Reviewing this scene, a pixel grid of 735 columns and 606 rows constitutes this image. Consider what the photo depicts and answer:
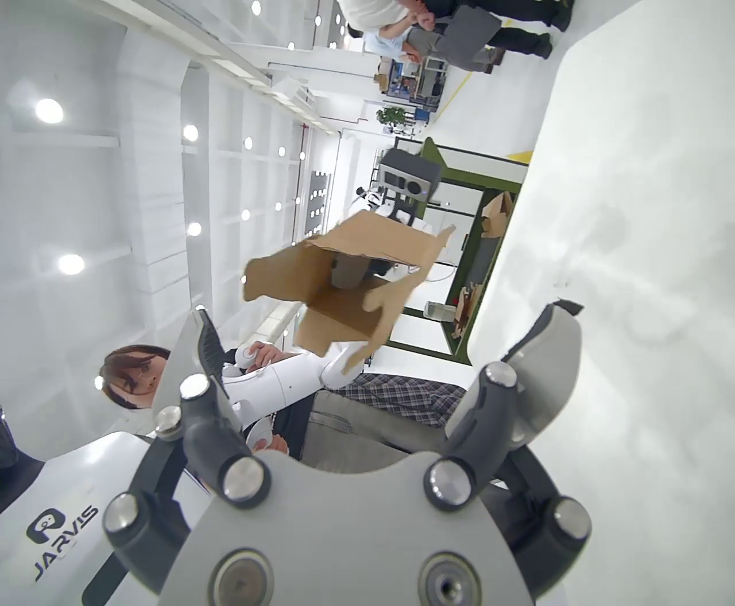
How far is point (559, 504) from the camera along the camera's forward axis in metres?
0.06

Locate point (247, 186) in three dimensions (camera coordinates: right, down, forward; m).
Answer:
(-2.188, -1.899, 5.144)

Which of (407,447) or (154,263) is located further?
(154,263)

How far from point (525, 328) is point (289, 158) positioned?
6615mm

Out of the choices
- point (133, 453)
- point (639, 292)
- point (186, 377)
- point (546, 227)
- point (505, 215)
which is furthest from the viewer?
point (505, 215)

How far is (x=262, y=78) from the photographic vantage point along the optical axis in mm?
4286

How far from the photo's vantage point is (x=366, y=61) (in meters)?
4.25

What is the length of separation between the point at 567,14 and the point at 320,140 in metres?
5.47

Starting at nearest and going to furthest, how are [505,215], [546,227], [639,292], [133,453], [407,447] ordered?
[639,292]
[133,453]
[546,227]
[407,447]
[505,215]

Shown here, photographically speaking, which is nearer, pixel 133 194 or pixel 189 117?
pixel 133 194

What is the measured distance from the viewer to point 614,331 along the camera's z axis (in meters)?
0.26

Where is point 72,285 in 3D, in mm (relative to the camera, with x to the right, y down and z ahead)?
(-3399, -1, 2966)

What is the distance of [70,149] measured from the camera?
2.81 meters

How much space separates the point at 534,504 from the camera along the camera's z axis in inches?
2.62

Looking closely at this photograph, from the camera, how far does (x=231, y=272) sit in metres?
5.05

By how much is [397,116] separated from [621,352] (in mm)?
5294

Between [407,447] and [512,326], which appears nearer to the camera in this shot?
[512,326]

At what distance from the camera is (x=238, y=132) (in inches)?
183.76

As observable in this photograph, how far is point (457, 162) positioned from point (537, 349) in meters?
1.67

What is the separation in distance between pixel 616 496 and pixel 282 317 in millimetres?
6116

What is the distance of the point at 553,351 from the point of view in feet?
0.25

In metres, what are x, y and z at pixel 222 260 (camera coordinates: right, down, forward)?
(-2.511, -0.456, 4.842)

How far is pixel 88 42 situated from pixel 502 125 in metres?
4.60
